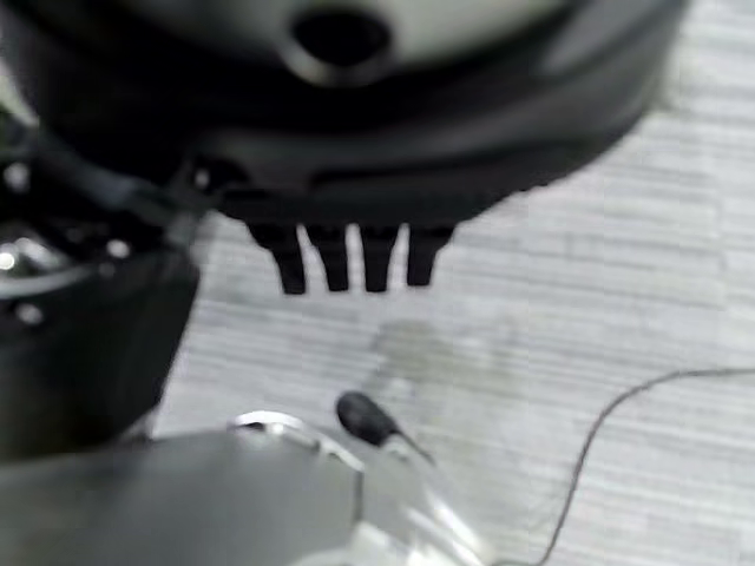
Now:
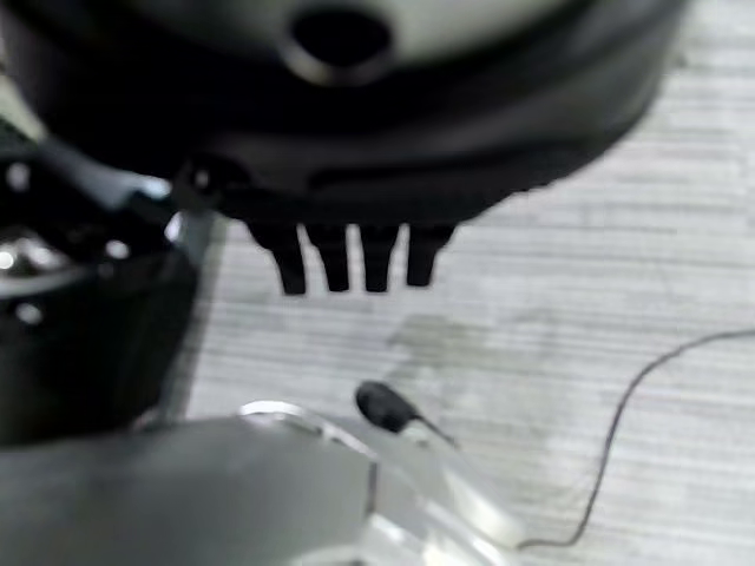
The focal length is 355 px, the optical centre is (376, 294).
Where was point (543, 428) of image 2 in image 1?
[516, 451]
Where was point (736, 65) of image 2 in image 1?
[722, 115]
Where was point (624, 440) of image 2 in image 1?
[592, 468]
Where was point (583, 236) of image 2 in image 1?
[567, 265]
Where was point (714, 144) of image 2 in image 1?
[695, 189]
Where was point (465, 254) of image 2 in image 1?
[452, 272]
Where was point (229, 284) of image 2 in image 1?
[211, 282]
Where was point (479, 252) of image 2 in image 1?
[467, 272]
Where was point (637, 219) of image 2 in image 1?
[619, 254]
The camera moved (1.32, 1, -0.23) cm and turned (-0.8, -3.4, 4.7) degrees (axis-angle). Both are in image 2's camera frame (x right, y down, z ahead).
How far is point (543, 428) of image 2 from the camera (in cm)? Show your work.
In image 1: (516, 451)
Lens distortion: small
With the camera's turn undone = (516, 451) rotated by (0.8, 3.4, -4.7) degrees = (553, 436)
Disparity in x = 553 - 543 = 10 px
Pixels from centre = 553 - 376 = 177 px
Depth = (focal length * move right - pixels from centre * move ahead) / disparity = (355 * 1.32 - 177 * (-0.23)) / 10 = (468.6 - (-40.71)) / 10 = 509.31 / 10 = 50.9 cm
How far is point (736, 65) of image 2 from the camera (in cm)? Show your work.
In image 1: (722, 115)
Lens distortion: too large to triangulate
Estimated depth: about 56.4 cm
